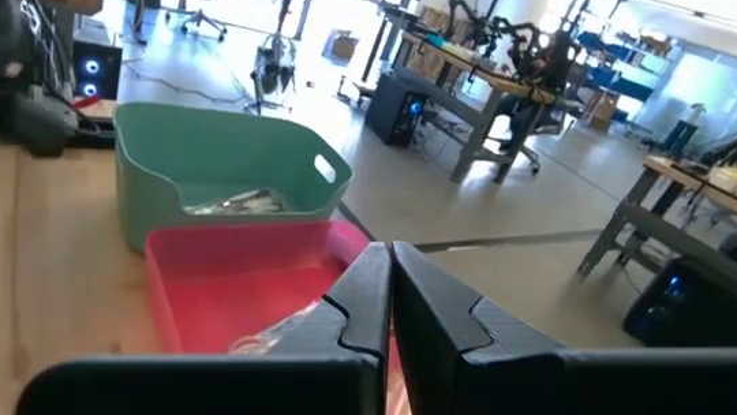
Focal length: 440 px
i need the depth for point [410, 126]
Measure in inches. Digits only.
142.4
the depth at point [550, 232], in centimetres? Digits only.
326.6
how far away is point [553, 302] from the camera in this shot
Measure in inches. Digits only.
96.0
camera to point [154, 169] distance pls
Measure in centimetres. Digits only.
57.9
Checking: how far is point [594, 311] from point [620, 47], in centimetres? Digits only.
420.5
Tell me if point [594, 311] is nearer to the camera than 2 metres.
No
